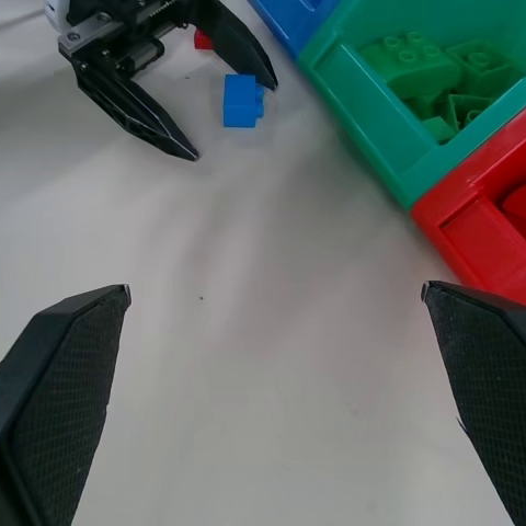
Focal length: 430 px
1. Compute the depth of the blue block @ (243,99) in camera coordinates. I need it in centimetres.
25.4 cm
2. Compute the depth of the green block @ (413,66) in camera coordinates. I need it in centimetres.
22.4 cm
3. How wide do my fingers need to spread to hold the blue block @ (243,99) in centimetres?
2.4 cm
4. Quick check: how far is the blue block @ (243,99) from the green block @ (413,66) in centimetres?
9.5 cm
